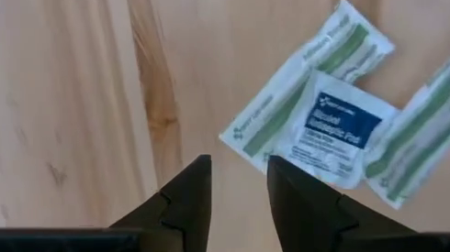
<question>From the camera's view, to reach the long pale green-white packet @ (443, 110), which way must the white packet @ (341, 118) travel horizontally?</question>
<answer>right</answer>
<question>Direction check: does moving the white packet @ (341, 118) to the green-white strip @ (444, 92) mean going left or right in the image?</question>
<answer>right</answer>
